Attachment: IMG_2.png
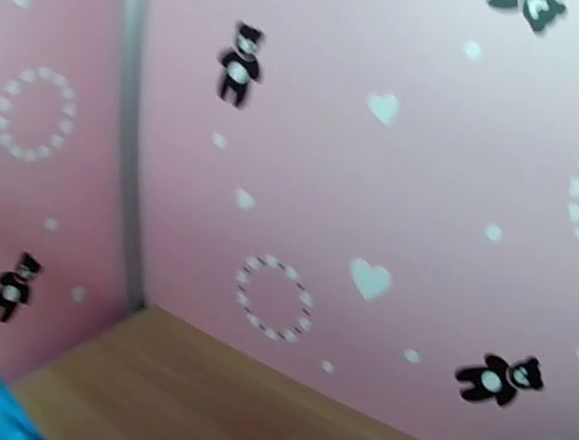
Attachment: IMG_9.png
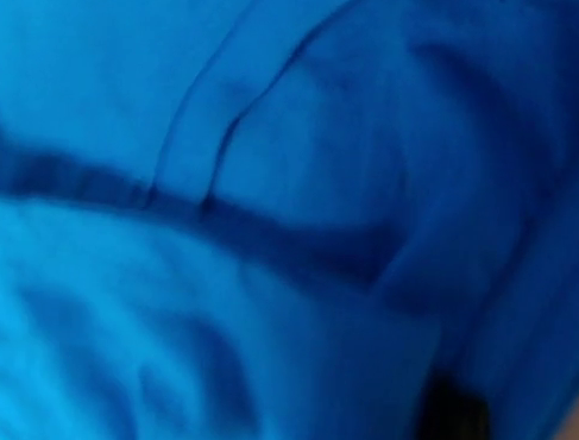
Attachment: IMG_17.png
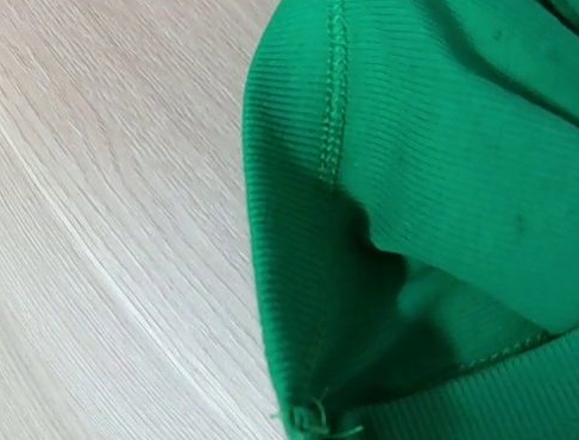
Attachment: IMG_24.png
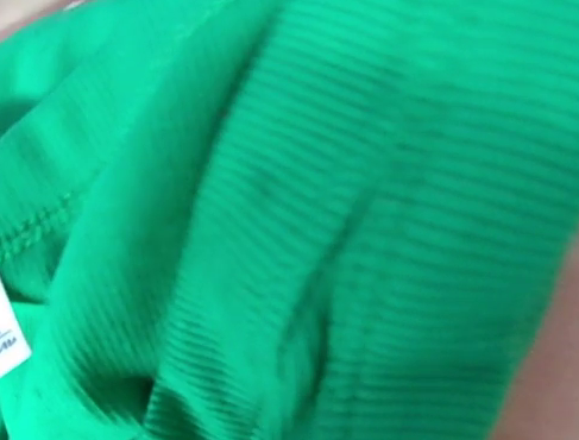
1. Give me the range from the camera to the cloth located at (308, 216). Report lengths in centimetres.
7.1 cm.
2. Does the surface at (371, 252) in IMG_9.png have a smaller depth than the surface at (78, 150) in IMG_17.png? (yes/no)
Yes.
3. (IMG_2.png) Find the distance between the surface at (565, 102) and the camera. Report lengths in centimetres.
54.6 cm.
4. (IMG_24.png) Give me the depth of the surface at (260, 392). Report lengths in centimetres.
7.7 cm.
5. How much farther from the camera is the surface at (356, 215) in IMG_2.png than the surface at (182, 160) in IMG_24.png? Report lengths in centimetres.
69.1 cm.
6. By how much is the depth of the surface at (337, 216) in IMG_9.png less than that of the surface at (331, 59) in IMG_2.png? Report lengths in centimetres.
62.4 cm.
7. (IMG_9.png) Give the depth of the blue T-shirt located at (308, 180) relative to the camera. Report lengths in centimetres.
10.1 cm.
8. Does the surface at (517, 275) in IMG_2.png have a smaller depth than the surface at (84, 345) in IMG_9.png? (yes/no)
No.
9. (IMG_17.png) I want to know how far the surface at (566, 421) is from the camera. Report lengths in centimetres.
10.3 cm.
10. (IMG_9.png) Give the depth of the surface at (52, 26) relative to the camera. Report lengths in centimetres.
13.7 cm.
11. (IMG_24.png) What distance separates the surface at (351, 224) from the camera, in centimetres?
6.8 cm.
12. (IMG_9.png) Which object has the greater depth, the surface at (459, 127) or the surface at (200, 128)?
The surface at (200, 128).
